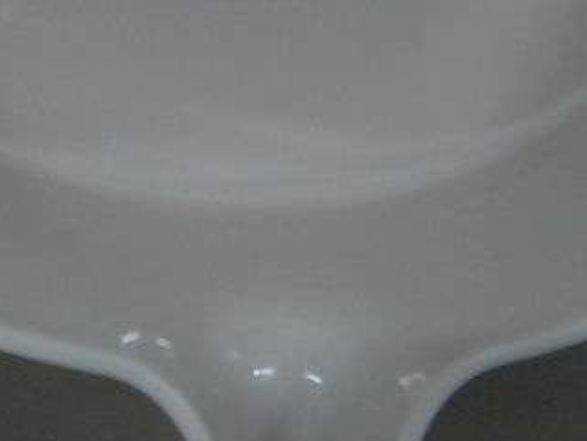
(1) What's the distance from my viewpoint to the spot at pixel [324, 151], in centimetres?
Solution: Close to 16.6 cm.
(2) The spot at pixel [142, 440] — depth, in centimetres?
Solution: 18.1 cm or so.
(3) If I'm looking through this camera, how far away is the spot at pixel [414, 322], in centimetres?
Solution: About 13.7 cm from the camera.
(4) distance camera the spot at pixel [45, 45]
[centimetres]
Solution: About 18.1 cm from the camera.
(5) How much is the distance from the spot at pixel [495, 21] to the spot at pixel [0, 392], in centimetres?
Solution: About 12.8 cm, straight-line.
